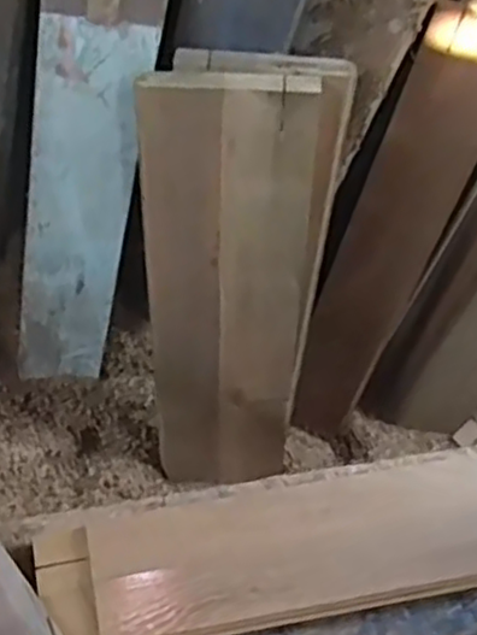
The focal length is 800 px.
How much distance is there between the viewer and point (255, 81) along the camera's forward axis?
0.831 m

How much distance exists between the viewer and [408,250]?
1.139 m

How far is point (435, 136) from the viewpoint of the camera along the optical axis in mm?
1038

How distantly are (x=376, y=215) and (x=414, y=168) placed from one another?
8.4 centimetres

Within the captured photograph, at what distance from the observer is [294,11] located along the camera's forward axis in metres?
0.833

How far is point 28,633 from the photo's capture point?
0.690 metres

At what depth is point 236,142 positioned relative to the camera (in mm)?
866

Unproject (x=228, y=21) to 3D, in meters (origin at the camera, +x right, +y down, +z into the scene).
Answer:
(-0.012, -0.310, 0.861)

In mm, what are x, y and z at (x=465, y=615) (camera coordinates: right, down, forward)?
(217, 285, 767)

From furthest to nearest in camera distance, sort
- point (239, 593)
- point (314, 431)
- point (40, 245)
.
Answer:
point (314, 431) → point (40, 245) → point (239, 593)

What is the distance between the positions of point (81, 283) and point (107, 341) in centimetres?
12.7

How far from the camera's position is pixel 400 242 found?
1136 millimetres

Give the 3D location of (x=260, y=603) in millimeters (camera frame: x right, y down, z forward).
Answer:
(20, 258, 714)

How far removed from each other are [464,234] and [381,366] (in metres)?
0.279

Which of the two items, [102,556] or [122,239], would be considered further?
[122,239]

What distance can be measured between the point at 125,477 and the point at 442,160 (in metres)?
0.655

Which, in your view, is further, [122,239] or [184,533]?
[122,239]

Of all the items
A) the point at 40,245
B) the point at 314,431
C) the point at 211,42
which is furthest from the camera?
the point at 314,431

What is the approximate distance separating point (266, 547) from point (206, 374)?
1.304 feet

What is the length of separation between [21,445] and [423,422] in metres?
0.685

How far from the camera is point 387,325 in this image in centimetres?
122.9

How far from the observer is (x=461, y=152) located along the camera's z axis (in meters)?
1.037

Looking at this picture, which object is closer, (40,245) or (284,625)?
(284,625)
